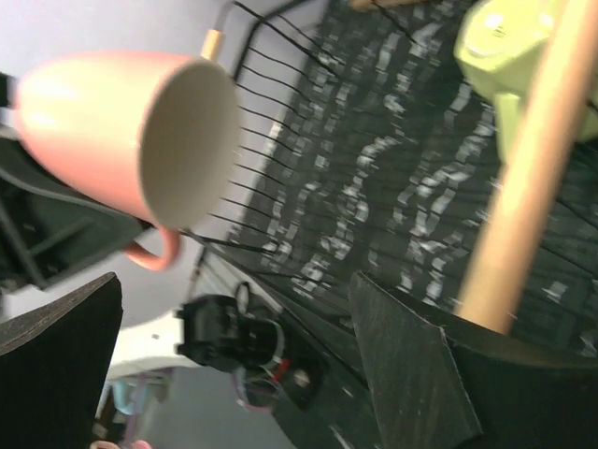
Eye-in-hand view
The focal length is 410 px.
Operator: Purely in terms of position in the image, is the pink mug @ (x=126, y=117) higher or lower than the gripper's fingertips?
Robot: higher
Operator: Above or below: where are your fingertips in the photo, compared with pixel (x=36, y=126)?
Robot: below
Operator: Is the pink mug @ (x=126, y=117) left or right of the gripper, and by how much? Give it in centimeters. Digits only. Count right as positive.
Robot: -4.4
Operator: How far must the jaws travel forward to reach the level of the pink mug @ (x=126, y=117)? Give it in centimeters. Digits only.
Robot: 5.8
